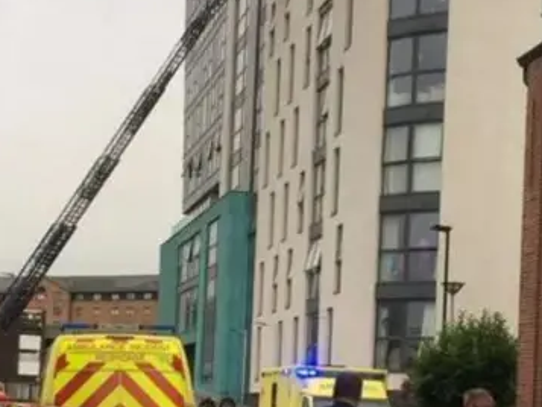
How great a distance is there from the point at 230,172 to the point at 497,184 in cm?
2873

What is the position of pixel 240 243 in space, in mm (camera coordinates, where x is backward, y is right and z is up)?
(-65281, -1516, -2009)

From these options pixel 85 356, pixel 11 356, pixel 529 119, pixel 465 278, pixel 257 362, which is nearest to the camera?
pixel 85 356

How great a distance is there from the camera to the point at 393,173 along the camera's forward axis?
148ft

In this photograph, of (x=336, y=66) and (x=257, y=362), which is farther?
(x=257, y=362)

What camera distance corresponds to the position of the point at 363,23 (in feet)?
152

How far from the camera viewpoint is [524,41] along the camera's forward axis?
43.7m

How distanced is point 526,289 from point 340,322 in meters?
19.3

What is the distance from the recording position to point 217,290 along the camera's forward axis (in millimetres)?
68347

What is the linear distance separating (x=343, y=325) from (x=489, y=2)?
39.7 feet

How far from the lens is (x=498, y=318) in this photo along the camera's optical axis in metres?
31.5

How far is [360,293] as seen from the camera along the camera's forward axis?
4540 centimetres

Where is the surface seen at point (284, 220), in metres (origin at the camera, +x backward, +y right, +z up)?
(-57.43, 0.60, -0.77)

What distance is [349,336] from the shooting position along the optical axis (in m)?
45.7

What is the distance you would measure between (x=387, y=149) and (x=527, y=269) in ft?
60.2

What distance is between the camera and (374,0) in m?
46.0

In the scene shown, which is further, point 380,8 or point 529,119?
point 380,8

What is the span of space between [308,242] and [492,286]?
439 inches

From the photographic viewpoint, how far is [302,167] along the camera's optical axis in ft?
177

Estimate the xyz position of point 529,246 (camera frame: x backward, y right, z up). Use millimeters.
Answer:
(-27416, 5351, -902)

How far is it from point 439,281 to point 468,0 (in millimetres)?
9286

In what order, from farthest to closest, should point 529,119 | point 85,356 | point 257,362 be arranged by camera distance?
1. point 257,362
2. point 529,119
3. point 85,356

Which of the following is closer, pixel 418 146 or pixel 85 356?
pixel 85 356
